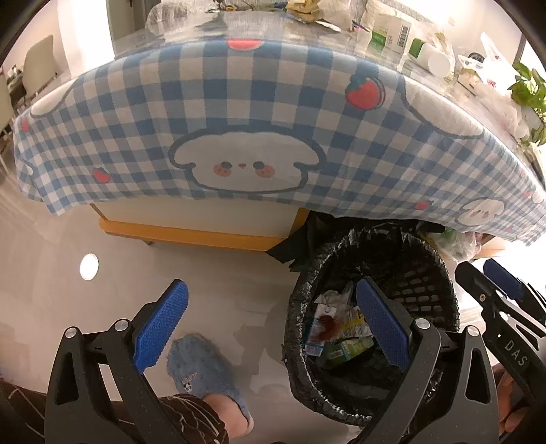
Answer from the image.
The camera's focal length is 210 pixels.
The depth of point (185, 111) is 119 mm.
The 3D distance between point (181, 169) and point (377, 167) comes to 170 mm.
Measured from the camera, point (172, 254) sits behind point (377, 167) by 348 mm.
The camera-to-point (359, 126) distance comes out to 125 mm.
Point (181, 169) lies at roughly 172 mm from the camera.
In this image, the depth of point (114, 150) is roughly 141 mm.
